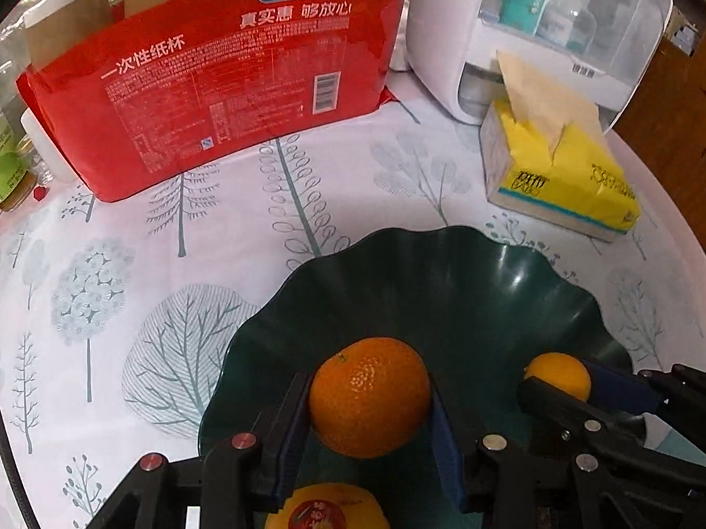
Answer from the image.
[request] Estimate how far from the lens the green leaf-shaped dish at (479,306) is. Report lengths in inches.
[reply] about 6.8 inches
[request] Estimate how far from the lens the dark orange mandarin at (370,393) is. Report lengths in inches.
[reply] about 3.7 inches
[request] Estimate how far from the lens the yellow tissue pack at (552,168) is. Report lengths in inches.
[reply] about 7.1 inches
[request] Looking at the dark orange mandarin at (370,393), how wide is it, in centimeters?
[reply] about 4.3 centimeters
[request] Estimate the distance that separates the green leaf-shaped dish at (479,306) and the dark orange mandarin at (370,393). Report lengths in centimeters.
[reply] about 10.3 centimeters
